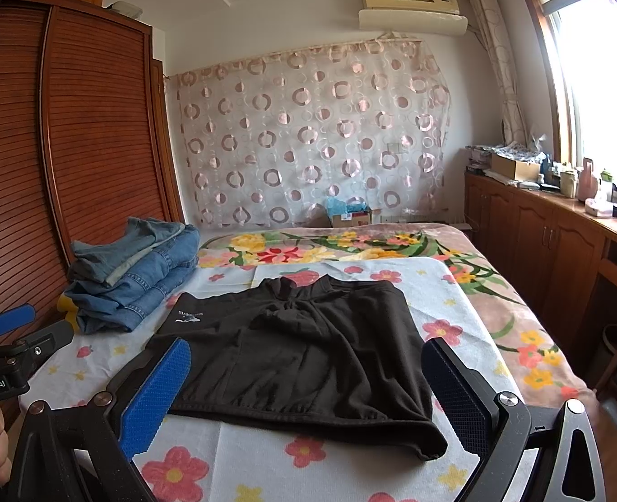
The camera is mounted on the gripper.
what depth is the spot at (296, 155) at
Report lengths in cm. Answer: 209.8
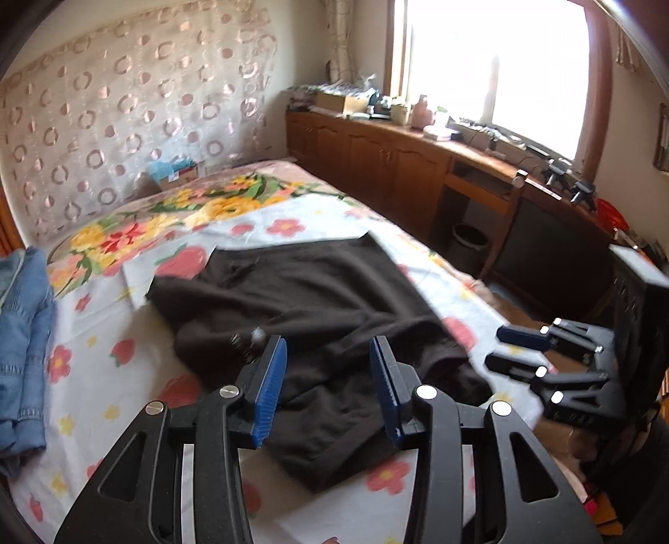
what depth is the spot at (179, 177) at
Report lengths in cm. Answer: 140.3
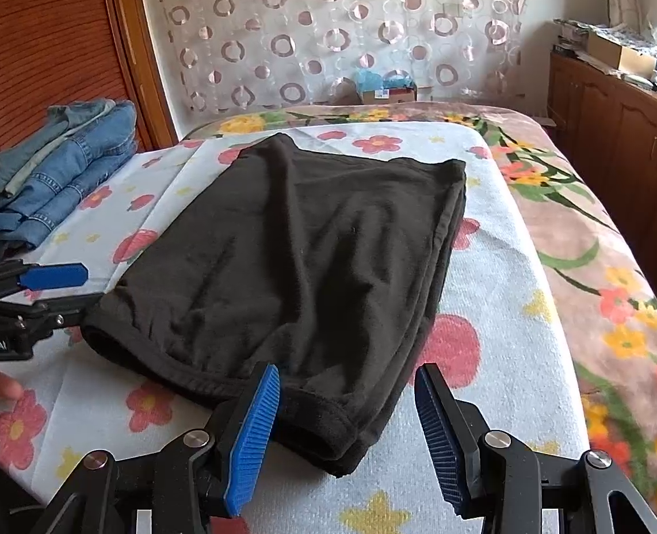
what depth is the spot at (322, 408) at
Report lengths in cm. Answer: 14.5
